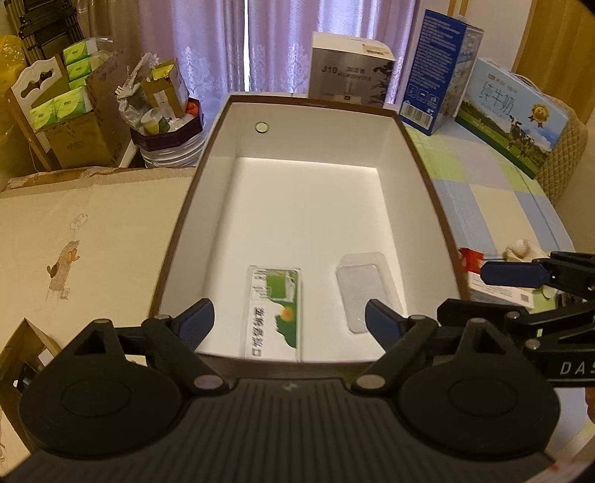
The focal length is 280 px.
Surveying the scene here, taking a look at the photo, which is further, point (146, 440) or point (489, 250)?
point (489, 250)

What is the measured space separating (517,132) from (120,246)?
1.037m

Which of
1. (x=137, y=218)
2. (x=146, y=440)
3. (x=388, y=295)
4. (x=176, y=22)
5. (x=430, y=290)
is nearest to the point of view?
(x=146, y=440)

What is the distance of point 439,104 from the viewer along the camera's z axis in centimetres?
46.1

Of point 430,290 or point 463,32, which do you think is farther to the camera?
point 463,32

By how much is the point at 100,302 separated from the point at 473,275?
724 mm

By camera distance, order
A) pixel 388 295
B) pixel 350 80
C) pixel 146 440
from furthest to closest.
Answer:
1. pixel 350 80
2. pixel 388 295
3. pixel 146 440

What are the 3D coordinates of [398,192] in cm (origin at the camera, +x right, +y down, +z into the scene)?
(14.0, -5.6, 34.0)

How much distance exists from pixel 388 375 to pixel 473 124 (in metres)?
0.731

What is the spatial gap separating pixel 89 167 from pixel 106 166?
6.9 centimetres

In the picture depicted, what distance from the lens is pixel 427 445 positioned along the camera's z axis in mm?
37

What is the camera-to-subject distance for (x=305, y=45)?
45.10 inches

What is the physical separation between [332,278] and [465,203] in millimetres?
292

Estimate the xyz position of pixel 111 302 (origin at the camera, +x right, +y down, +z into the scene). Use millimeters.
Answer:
(-417, 156, 534)

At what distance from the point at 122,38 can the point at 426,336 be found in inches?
67.09

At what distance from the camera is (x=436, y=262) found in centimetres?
23.7

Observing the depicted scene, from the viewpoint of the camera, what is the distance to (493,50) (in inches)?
20.23

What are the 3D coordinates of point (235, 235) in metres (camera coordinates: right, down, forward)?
(-0.069, 0.000, 0.342)

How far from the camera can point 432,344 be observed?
2.97 inches

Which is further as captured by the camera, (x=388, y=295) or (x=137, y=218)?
(x=137, y=218)

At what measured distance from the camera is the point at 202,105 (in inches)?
54.57

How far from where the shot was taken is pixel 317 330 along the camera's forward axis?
278mm

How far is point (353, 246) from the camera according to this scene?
13.47 inches
